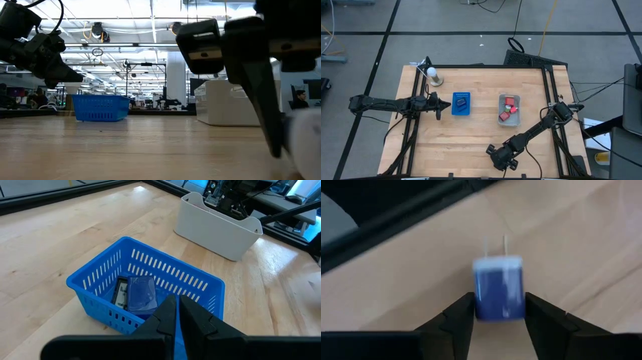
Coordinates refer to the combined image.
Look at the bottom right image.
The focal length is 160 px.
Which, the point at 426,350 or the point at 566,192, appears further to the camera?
the point at 566,192

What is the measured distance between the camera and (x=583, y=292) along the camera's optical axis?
115mm

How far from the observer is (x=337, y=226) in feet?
0.36

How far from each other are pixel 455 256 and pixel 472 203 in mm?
41

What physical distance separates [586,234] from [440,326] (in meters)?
0.12

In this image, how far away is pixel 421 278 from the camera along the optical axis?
0.11 meters

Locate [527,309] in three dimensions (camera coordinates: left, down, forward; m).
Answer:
(-0.026, 0.022, 0.093)

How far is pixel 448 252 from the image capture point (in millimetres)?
113

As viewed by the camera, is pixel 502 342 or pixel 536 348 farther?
pixel 502 342

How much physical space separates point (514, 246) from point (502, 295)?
0.141 feet

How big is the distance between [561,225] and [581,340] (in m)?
0.09

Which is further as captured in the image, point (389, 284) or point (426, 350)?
point (389, 284)

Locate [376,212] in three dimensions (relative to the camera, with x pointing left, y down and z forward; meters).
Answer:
(0.073, -0.041, 0.111)

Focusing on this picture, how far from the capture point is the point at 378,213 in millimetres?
111

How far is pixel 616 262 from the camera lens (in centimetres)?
12.0

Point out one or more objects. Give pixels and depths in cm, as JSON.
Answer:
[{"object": "blue-and-white plug adapter", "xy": [499, 288], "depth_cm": 9.0}]

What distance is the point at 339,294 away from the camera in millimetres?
106

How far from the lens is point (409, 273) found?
11.0 cm
